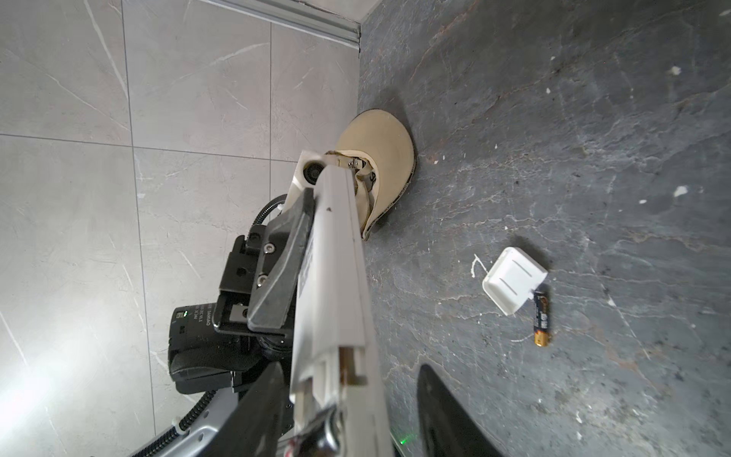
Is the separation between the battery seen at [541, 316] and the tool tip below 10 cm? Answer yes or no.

no

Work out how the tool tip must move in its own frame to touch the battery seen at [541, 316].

16.8 cm right, 7.5 cm down, 10.2 cm forward

